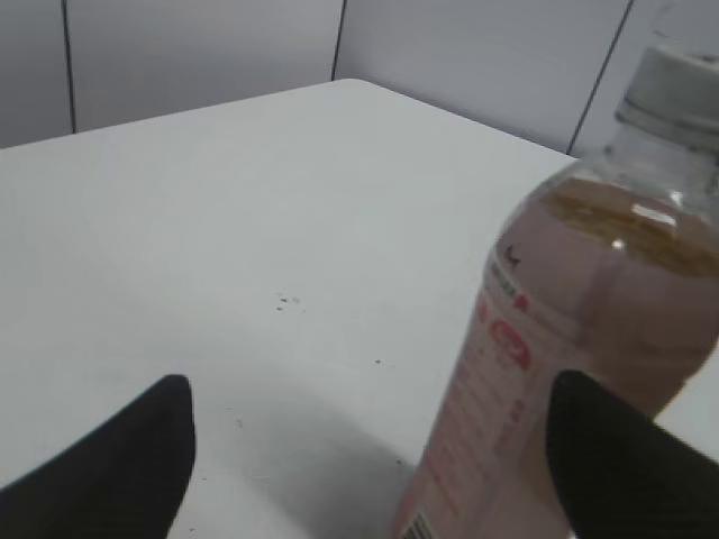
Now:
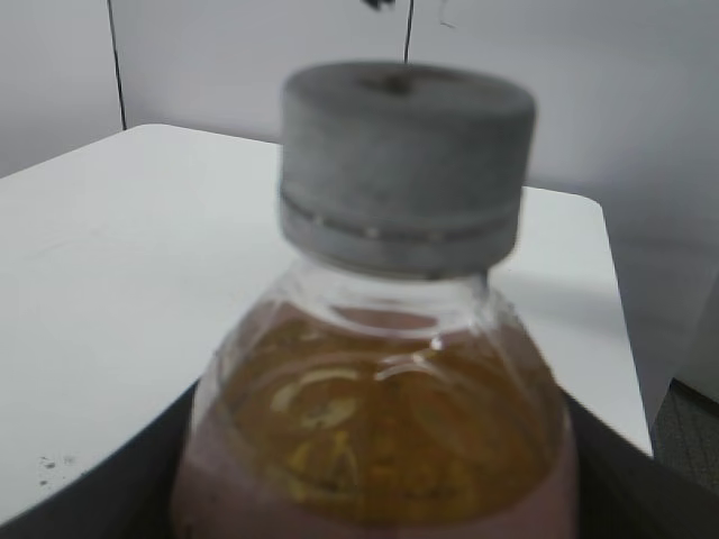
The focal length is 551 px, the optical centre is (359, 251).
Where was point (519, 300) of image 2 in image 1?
hidden
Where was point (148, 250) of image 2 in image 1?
[351, 179]
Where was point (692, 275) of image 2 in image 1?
out of view
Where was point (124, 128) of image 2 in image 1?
[331, 79]
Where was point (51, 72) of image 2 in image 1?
[291, 21]
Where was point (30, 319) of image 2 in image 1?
[268, 205]
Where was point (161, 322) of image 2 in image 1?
[359, 232]
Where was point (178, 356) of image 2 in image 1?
[371, 258]
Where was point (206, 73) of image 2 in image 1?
[415, 43]
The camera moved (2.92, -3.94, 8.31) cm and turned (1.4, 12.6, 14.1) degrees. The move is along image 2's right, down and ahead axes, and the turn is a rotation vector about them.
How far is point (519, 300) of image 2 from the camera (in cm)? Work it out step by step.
In image 1: hidden, so can't triangulate
Depth by eye ≈ 41.9 cm
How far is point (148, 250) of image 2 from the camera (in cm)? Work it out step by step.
In image 1: (351, 179)
Lens distortion: small
Corrected for the turn = (351, 179) rotated by (-1.4, -12.6, -14.1) degrees = (212, 210)
Disparity in x = 212 − 148 = 64 px
Pixels from centre = 212 − 359 = -147 px
Depth = (focal length × move right − pixels from centre × move ahead) / disparity = (551 × 2.92 − (-147) × 8.31) / 64 = (1608.92 − (-1221.57)) / 64 = 2830.49 / 64 = 44.2 cm
